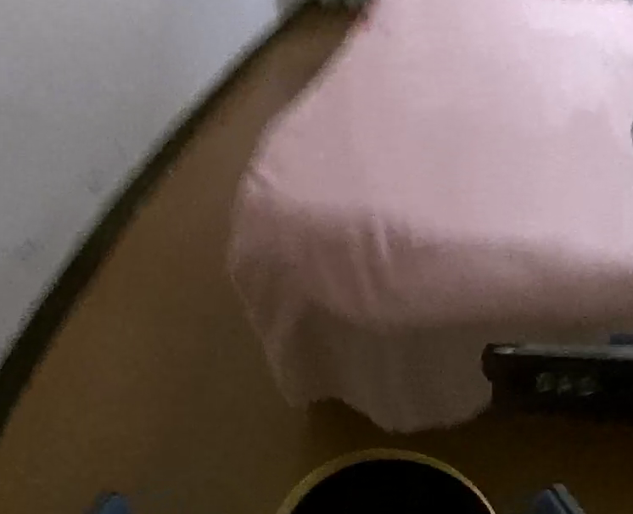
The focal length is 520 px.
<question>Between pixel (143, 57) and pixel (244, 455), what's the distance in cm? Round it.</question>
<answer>101cm</answer>
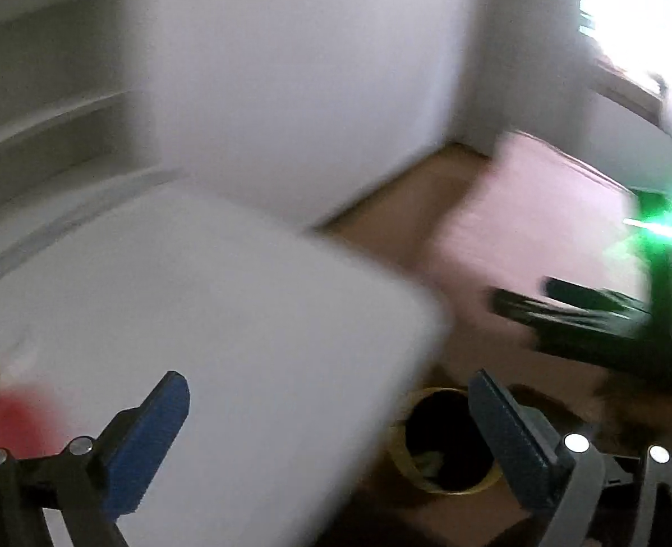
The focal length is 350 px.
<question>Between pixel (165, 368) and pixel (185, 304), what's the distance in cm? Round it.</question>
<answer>7cm</answer>
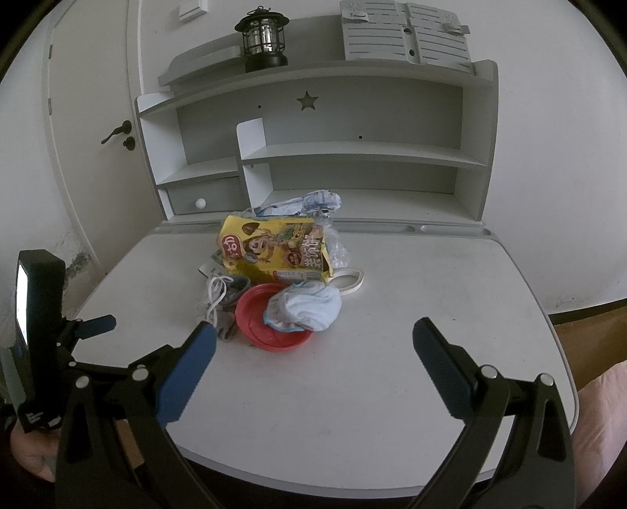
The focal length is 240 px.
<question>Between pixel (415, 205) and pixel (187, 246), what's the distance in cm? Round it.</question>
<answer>49cm</answer>
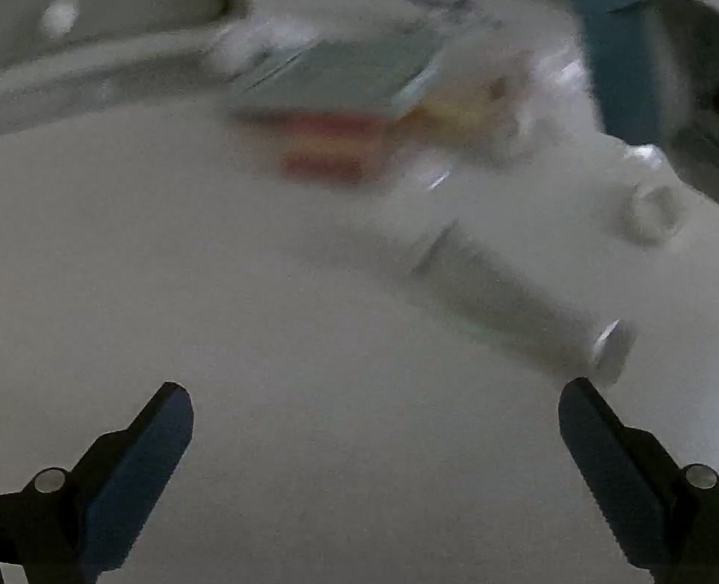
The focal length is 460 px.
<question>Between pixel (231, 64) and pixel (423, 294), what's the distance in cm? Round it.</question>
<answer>18cm</answer>
